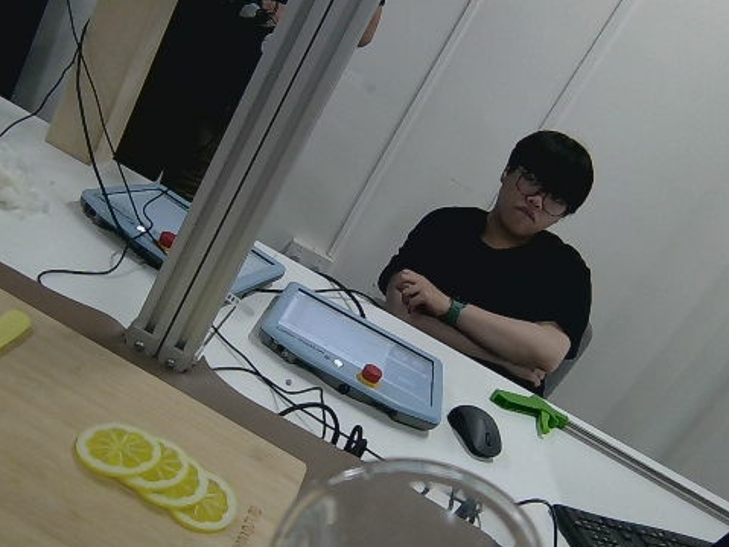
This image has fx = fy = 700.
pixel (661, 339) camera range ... 8.5 feet.
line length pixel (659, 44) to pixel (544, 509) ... 6.0 feet.
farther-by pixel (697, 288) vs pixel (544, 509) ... 5.0 feet.
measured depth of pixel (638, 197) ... 8.1 feet.
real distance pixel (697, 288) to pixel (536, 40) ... 3.4 feet.
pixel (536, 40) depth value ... 7.7 feet.
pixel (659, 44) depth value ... 7.6 feet.
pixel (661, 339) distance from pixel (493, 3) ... 4.3 feet.
